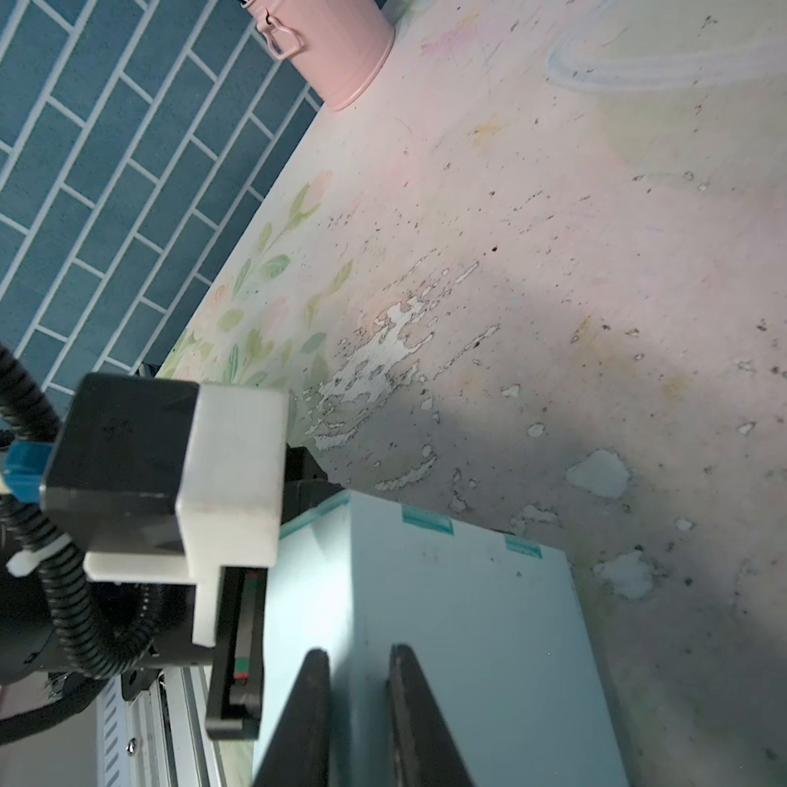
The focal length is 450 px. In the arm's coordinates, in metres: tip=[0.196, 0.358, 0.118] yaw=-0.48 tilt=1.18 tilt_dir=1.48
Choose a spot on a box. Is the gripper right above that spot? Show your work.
Box: pixel (451, 619)
Where the gripper would land: (349, 672)
Offset right in the image ≈ 0.010 m
Offset up in the image ≈ 0.012 m
Image right, in the arm's axes = (cos(yaw), sin(yaw)) = (cos(-0.48), sin(-0.48)) = (0.887, -0.462)
Image up, in the arm's axes = (-sin(yaw), cos(yaw)) = (0.462, 0.887)
Move = offset right * image right + offset up * image up = 0.010 * (0.887, -0.462) + 0.012 * (0.462, 0.887) = (0.014, 0.006) m
Target = tip + move = (0.196, 0.358) + (0.014, 0.006) = (0.210, 0.364) m
Distance to move = sqrt(0.014^2 + 0.006^2) = 0.015 m
Lined up (within 0.02 m)? 0.015 < 0.02, so yes
